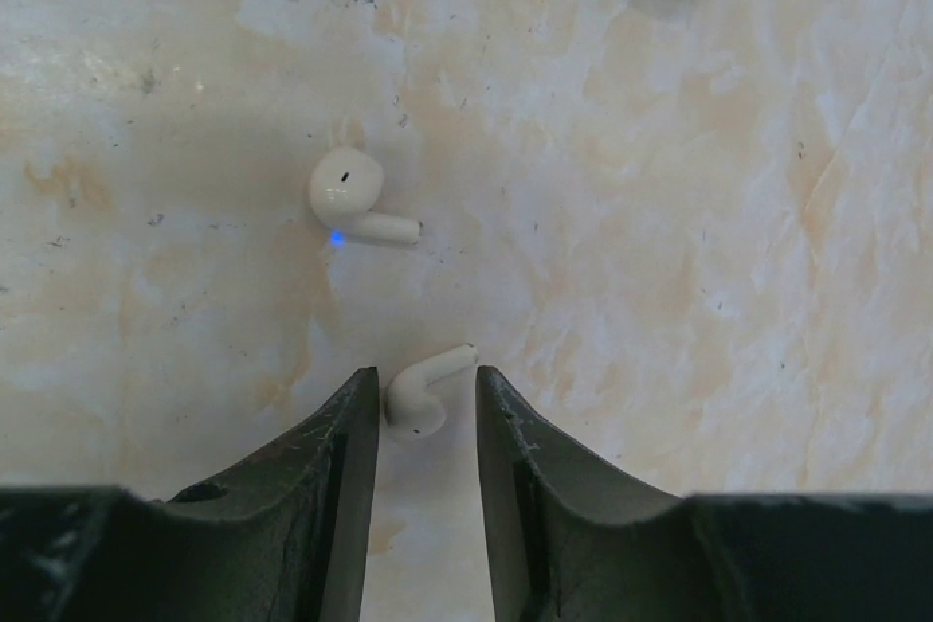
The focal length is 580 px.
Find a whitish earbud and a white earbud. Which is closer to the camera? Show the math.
Whitish earbud: at (415, 413), depth ≈ 15.9 cm
White earbud: at (344, 186), depth ≈ 12.5 cm
Depths: 12.5 < 15.9
Closer: white earbud
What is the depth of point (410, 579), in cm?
17.4
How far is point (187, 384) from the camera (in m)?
0.13
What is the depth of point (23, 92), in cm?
10.6
